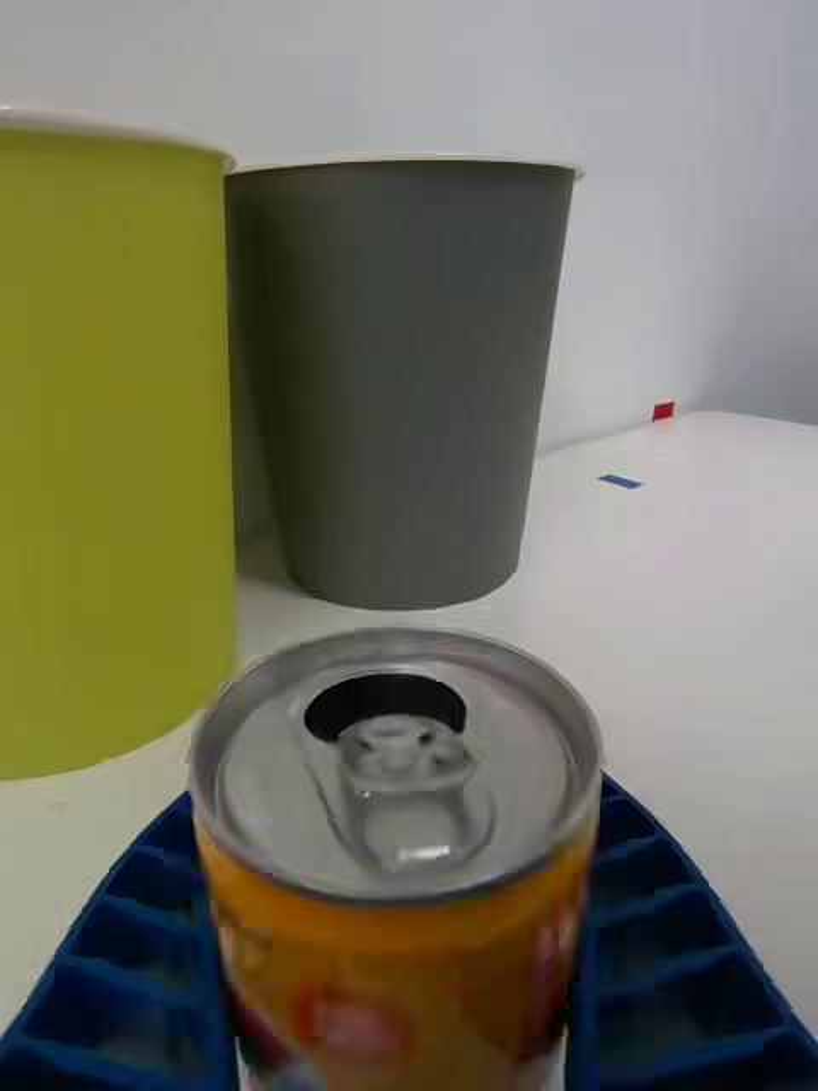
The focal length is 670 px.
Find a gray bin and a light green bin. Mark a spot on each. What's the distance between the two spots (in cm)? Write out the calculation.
Gray bin: pixel (411, 377), depth ≈ 32.8 cm
Light green bin: pixel (103, 445), depth ≈ 23.1 cm
Gap in the image plane ≈ 11.8 cm
Depth gap = 32.8 − 23.1 = 9.7 cm
Straight-line distance = √(gap in the image plane² + depth gap²) = √(11.8² + 9.7²) = 15.3 cm
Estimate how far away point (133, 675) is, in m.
0.273
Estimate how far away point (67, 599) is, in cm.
24.3
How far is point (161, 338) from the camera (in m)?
0.236
